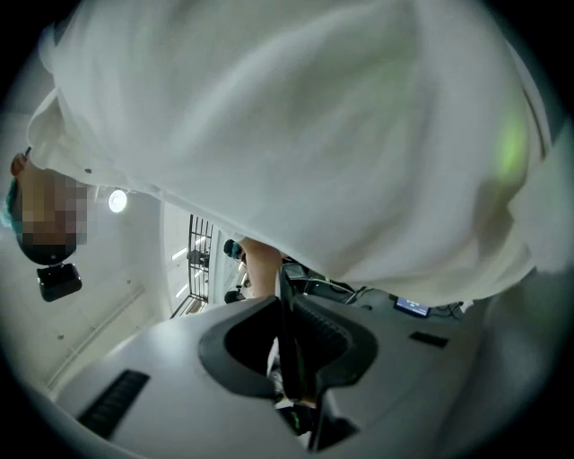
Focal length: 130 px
- I want the one farther from the camera, the surface at (x=167, y=209) or the surface at (x=369, y=298).
- The surface at (x=167, y=209) is further.
- Does the surface at (x=333, y=287) lie beyond 0.47 m of the camera? Write 1 for yes and 0 for no.
- 1
- What distance separates the surface at (x=160, y=246) from the camera? Round it.
- The depth is 3.9 m.
